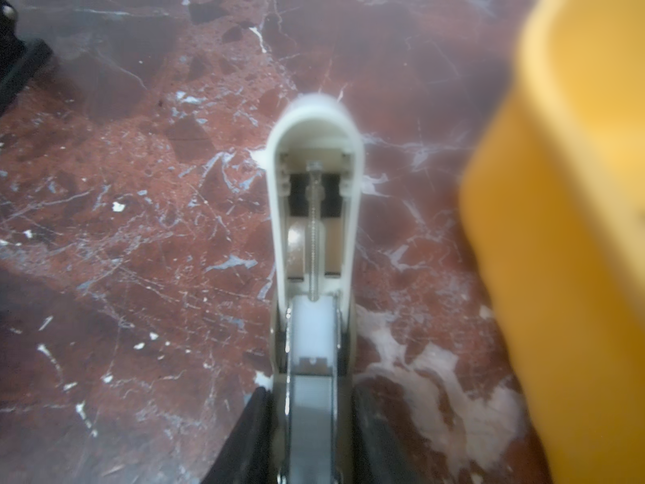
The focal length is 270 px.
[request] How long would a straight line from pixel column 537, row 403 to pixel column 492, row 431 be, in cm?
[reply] 1.9 cm
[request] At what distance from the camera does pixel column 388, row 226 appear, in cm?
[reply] 12.6 cm
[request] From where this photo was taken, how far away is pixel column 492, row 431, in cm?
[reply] 9.7 cm
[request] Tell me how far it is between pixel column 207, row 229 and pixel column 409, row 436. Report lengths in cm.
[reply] 11.2 cm
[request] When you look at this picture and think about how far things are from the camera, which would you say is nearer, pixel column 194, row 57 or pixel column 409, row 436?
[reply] pixel column 409, row 436
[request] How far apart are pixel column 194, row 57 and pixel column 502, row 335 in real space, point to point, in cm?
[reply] 21.8 cm
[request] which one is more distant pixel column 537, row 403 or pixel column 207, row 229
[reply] pixel column 207, row 229
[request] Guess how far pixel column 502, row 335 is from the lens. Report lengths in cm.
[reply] 10.9 cm
